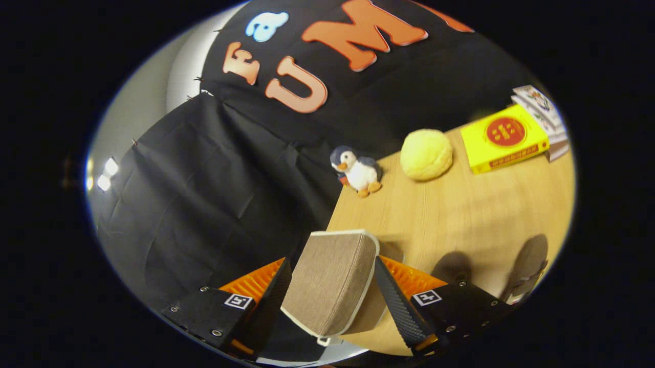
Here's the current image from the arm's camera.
Determine whether the small penguin plush at (358, 171) is located at a distance greater than 0.3 m from the camera.
yes

The round yellow plush at (426, 154) — depth?
From where the picture was taken, the round yellow plush at (426, 154) is about 0.409 m away.

ok so the storage box lid at (327, 281) and the spot at (450, 98), which one is further away from the camera in this shot
Depth comparison of the storage box lid at (327, 281) and the spot at (450, 98): the farther is the spot at (450, 98).

The wooden table at (460, 214) — depth?
From the viewpoint of this photo, the wooden table at (460, 214) is 0.318 m away.

